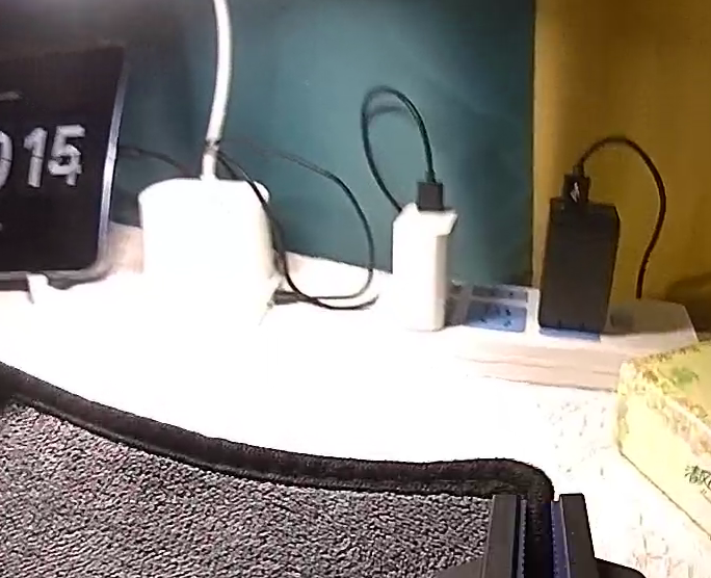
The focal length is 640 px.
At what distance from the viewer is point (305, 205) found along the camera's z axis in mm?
441

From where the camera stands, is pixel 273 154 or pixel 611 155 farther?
pixel 273 154

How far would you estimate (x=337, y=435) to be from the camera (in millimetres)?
305

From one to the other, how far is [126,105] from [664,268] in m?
0.418

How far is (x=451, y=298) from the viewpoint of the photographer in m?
0.377

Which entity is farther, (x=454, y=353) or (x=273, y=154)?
(x=273, y=154)

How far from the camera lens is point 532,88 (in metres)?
0.371

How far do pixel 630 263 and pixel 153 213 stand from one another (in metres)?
0.312

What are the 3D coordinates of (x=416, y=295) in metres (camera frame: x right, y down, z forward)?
(0.033, 0.004, 0.343)

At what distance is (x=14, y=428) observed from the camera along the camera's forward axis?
197mm

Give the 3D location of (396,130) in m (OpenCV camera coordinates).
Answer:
(0.023, -0.099, 0.394)

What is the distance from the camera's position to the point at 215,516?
16.1cm

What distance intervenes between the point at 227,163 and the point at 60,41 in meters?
0.209

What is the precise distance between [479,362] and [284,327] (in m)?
0.128

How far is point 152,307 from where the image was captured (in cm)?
42.4

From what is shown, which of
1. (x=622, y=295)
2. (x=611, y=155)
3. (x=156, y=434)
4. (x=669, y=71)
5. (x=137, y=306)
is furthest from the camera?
(x=137, y=306)

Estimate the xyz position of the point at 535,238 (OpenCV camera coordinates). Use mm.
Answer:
(118, -34, 412)

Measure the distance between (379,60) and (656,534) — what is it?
1.002 ft

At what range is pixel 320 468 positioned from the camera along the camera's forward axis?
0.169 metres

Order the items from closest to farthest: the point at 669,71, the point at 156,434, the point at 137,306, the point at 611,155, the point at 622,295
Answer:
the point at 156,434
the point at 669,71
the point at 611,155
the point at 622,295
the point at 137,306

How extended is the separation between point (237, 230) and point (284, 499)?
0.267 meters

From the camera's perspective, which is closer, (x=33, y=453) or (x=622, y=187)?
(x=33, y=453)

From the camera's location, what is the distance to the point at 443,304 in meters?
0.344
